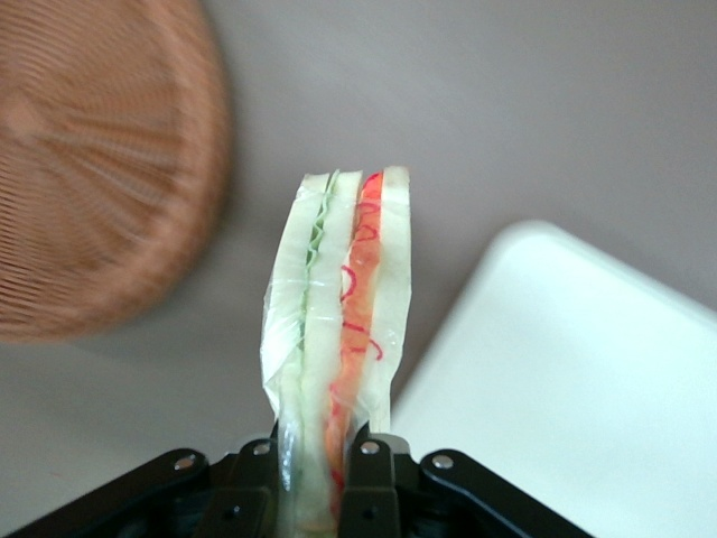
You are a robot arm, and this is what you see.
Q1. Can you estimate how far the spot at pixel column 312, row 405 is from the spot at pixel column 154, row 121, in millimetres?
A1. 254 mm

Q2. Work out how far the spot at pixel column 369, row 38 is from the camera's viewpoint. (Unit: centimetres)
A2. 28.9 cm

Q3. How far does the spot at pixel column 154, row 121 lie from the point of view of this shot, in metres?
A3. 0.293 m

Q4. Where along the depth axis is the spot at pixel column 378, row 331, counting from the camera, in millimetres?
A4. 138 mm

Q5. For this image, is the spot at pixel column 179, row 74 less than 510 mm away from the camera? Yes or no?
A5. yes

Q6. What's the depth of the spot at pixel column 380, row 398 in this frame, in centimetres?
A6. 13.0 cm

